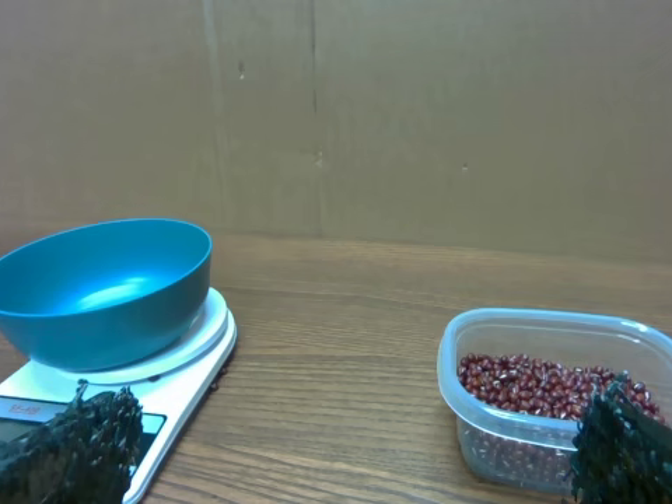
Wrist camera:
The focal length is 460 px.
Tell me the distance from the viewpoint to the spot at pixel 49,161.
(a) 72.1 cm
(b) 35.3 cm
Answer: (a)
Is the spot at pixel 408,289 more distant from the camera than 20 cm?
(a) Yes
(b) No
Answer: (a)
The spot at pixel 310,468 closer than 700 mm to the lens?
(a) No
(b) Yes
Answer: (b)
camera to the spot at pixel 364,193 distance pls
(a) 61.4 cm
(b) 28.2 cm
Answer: (a)
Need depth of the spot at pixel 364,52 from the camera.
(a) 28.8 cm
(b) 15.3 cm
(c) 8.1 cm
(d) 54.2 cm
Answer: (d)
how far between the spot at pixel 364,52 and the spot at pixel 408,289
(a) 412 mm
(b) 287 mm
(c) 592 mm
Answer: (b)
